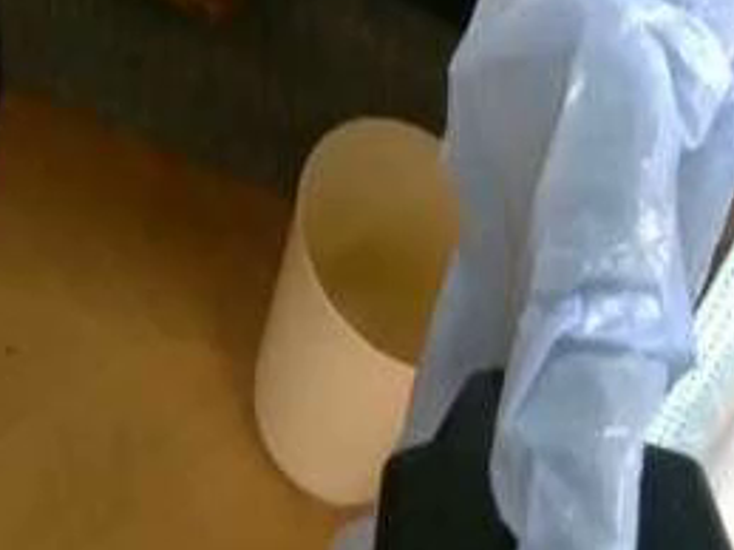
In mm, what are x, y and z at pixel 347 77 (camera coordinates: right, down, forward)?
(-18, -171, 1122)

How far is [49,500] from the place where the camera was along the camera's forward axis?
2.903ft

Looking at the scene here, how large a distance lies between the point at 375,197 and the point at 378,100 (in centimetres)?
21.1

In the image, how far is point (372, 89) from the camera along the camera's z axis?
3.713 ft

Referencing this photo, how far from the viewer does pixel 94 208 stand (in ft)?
3.45

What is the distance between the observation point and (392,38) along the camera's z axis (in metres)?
1.13

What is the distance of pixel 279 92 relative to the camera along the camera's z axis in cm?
110.8

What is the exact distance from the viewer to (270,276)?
1090mm

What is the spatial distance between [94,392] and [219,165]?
0.28m

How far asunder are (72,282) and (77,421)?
125 mm

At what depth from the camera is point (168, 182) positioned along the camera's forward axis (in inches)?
43.34

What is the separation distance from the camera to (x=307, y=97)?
3.658ft

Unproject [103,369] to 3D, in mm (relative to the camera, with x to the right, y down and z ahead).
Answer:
(-265, 75, 967)

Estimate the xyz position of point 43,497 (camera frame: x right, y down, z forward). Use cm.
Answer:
(-30.1, 15.9, 88.3)

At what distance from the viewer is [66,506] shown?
2.906 feet
